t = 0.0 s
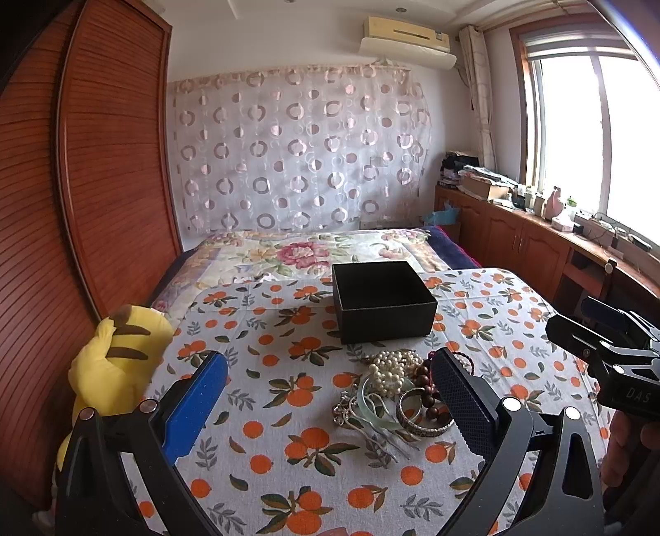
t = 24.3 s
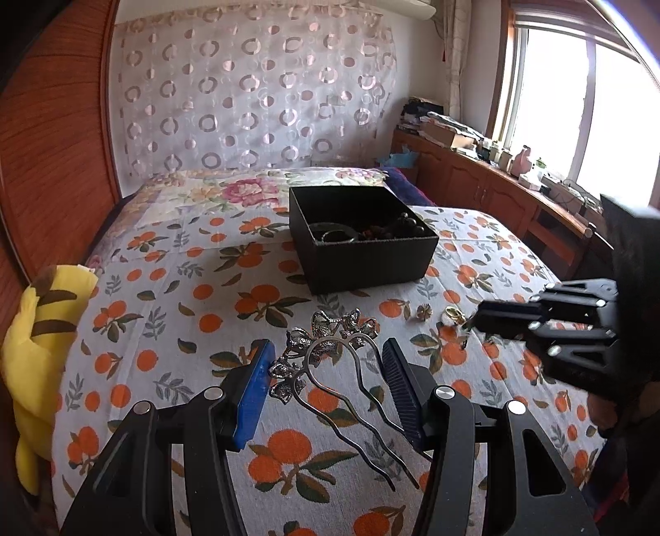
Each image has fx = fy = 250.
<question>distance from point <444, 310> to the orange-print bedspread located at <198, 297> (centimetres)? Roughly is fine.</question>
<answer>24 centimeters</answer>
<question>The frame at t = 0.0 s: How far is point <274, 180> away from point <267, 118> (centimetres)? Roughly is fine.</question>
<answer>56 centimeters</answer>
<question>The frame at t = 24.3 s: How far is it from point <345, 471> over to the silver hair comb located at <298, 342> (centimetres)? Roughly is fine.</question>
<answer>9 centimeters</answer>
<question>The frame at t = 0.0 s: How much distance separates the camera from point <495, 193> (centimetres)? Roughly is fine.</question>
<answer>151 centimeters</answer>
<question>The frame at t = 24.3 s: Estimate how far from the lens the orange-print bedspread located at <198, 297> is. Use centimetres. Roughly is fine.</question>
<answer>22 centimeters</answer>
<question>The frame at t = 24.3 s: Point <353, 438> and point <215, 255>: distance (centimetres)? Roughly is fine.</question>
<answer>24 centimeters</answer>
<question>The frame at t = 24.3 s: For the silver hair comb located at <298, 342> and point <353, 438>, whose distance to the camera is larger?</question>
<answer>point <353, 438></answer>
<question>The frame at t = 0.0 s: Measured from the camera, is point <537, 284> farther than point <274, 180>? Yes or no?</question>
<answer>no</answer>
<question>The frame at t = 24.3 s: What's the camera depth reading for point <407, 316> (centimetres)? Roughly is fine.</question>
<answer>23 centimeters</answer>
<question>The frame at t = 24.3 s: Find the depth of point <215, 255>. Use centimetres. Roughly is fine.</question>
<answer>27 centimeters</answer>
